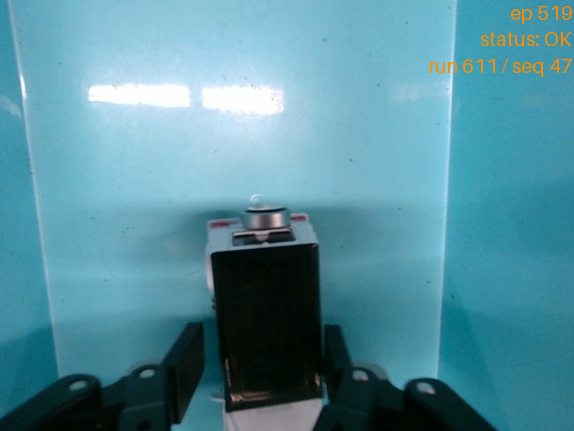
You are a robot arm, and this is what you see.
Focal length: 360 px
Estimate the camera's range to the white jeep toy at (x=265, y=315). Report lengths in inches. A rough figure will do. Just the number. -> 6
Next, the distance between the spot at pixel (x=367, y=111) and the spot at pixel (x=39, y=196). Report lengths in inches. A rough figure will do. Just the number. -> 6
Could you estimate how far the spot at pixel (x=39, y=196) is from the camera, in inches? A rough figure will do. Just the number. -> 6
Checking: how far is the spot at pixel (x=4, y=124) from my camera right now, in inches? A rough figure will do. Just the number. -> 6
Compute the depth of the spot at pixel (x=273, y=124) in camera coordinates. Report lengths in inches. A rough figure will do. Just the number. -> 7
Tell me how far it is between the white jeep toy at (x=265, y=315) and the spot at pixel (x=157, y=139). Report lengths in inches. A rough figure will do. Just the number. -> 4
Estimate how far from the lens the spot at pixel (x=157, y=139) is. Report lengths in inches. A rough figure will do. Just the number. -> 7
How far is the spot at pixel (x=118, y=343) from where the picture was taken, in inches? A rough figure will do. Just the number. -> 7
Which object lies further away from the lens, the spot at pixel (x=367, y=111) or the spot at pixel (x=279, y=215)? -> spot at pixel (x=367, y=111)
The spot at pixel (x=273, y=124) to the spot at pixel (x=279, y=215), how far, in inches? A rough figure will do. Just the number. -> 2
